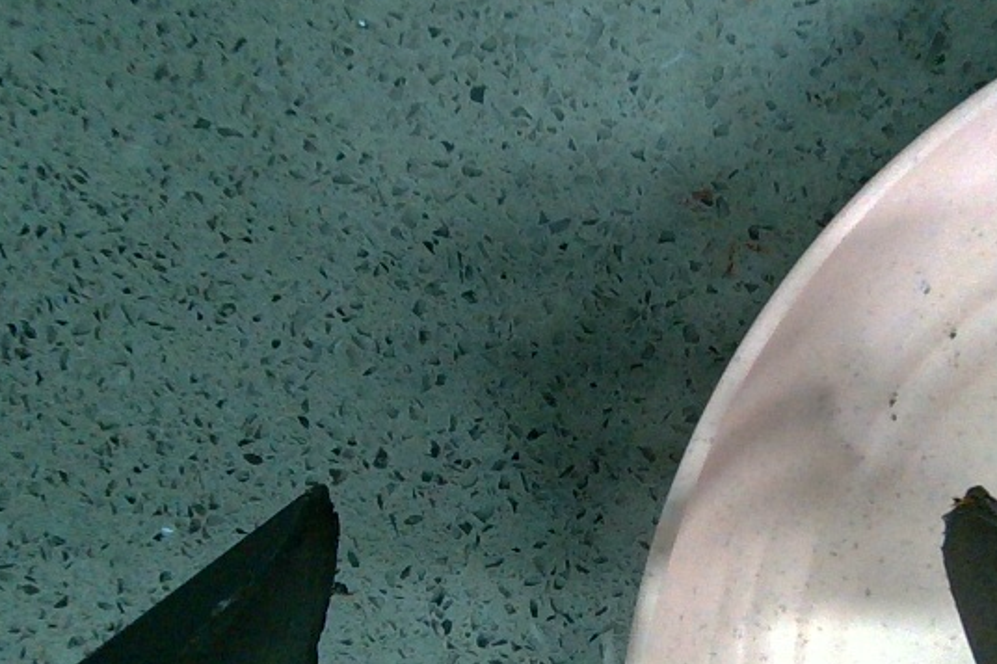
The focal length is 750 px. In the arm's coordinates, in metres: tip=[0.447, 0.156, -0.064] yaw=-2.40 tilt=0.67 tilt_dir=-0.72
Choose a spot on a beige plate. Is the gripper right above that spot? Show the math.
Beige plate: pixel (968, 333)
Spot straight below the gripper: (634, 506)
Error right in the picture ≈ 0.055 m
Error up in the picture ≈ 0.030 m
Picture right, in the arm's axes = (cos(yaw), sin(yaw)) = (cos(-2.40), sin(-2.40)) = (-0.737, -0.675)
Picture up, in the arm's axes = (-sin(yaw), cos(yaw)) = (0.675, -0.737)
Move = error right · picture right + error up · picture up = 0.055 · (-0.737, -0.675) + 0.030 · (0.675, -0.737) = (-0.020, -0.059) m
Target = tip + move = (0.447, 0.156) + (-0.020, -0.059) = (0.427, 0.097) m
Length of the move = √((-0.020)² + (-0.059)²) = 0.062 m
Lined up (within 0.02 m)? 0.062 ≥ 0.02, so no
